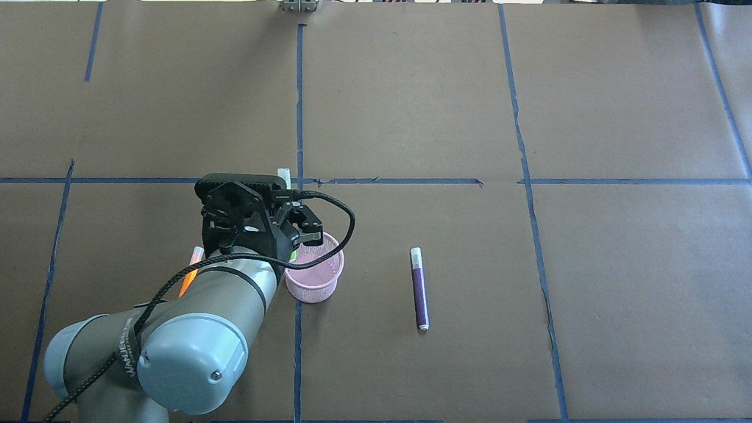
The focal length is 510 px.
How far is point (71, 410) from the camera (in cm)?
76.0
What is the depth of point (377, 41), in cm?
100.8
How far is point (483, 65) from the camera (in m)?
0.99
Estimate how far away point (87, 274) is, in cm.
83.1
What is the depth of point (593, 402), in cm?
77.1
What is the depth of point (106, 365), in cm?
43.1
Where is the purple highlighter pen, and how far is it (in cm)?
(416, 254), 85.1 cm
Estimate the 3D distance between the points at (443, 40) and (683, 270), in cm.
59.1
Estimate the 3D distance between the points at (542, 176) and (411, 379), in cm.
42.8
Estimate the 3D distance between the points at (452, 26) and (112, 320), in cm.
87.9
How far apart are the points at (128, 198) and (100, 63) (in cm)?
29.0
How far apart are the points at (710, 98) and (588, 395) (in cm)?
63.5
